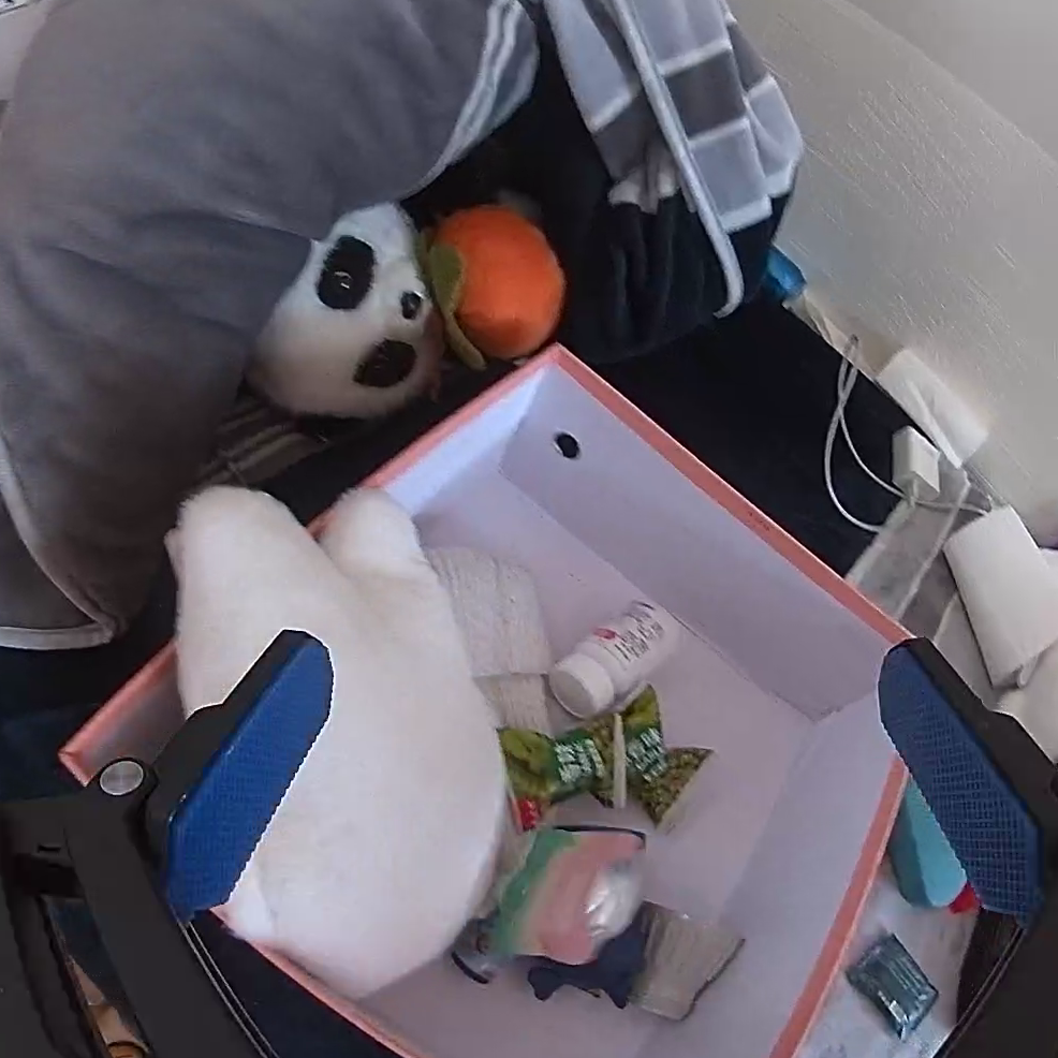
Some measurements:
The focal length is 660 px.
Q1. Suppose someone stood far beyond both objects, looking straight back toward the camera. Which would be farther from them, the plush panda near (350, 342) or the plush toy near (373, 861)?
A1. the plush toy

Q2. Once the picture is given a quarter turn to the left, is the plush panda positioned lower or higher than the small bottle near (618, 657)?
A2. lower

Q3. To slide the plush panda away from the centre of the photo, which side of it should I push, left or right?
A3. right

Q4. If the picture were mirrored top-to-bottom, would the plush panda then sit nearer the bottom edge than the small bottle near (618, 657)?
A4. yes

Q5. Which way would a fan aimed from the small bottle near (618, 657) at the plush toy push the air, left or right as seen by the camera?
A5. left

